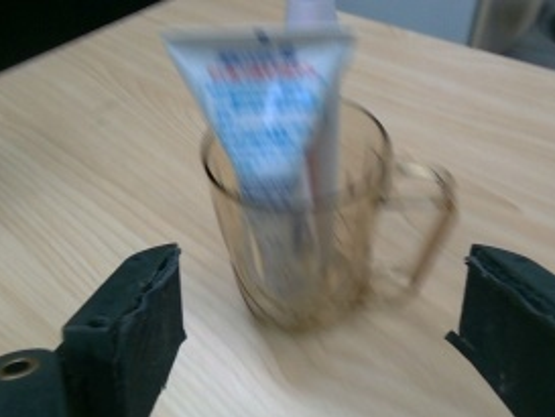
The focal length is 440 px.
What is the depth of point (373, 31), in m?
0.46
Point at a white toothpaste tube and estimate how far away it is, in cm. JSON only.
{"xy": [261, 74], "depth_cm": 17.1}
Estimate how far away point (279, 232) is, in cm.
19.5
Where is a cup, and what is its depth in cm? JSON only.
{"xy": [310, 277], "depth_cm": 21.8}
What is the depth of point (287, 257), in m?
0.21
